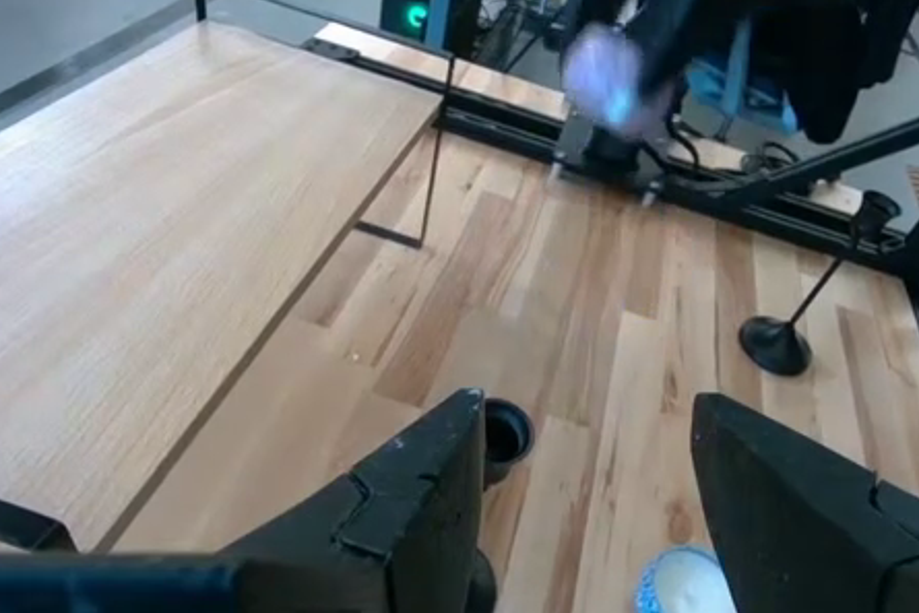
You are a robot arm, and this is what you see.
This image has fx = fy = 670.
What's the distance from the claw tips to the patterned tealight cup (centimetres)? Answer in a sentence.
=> The straight-line distance between the gripper tips and the patterned tealight cup is 33.5 centimetres.
